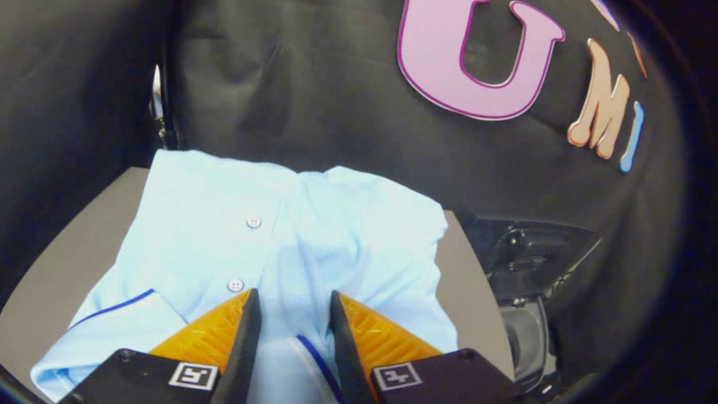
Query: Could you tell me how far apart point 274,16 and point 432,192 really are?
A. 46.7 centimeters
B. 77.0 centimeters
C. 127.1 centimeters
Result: A. 46.7 centimeters
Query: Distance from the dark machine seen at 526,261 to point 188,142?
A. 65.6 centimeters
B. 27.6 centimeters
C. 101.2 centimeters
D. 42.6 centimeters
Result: A. 65.6 centimeters
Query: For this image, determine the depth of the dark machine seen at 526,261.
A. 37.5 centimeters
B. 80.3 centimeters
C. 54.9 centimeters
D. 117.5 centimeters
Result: A. 37.5 centimeters
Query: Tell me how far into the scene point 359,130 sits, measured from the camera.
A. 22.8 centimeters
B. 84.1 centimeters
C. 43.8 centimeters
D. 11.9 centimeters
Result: C. 43.8 centimeters
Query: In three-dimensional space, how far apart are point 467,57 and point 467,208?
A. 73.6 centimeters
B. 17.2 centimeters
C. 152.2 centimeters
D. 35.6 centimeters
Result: D. 35.6 centimeters
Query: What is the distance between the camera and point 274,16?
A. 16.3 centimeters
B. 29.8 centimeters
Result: B. 29.8 centimeters
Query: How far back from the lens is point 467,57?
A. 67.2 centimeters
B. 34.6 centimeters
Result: B. 34.6 centimeters
